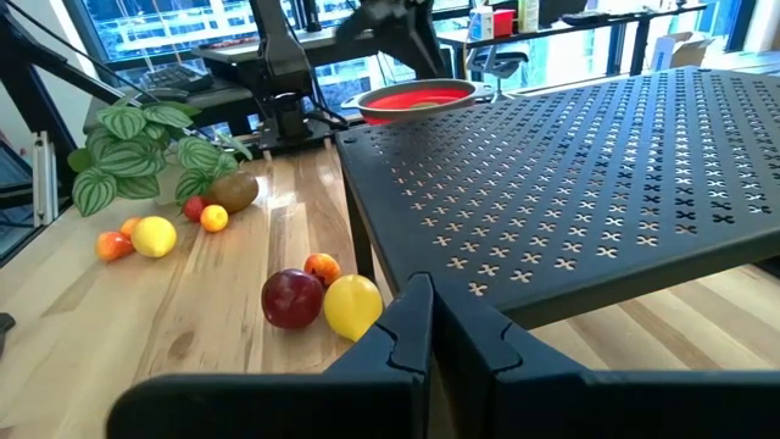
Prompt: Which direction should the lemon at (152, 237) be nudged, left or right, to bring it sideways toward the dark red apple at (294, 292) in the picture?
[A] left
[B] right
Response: [B]

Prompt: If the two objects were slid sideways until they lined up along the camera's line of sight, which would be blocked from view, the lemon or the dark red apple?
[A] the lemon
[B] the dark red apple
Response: [A]

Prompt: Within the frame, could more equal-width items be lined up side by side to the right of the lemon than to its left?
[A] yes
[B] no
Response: [A]

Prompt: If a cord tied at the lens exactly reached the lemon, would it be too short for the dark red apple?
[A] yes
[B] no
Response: [B]

